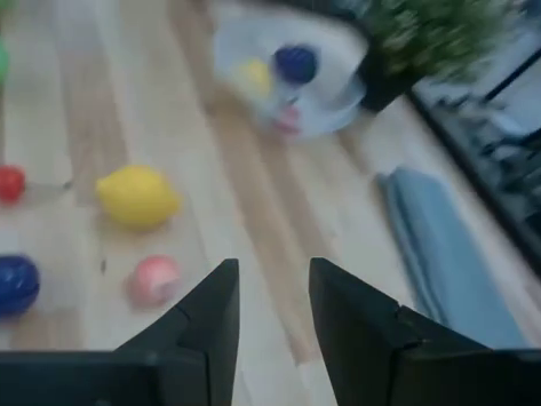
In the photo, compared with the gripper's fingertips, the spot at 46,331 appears lower.
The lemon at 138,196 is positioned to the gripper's left.
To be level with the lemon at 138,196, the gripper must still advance 14 cm.
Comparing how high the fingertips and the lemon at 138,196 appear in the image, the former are lower.
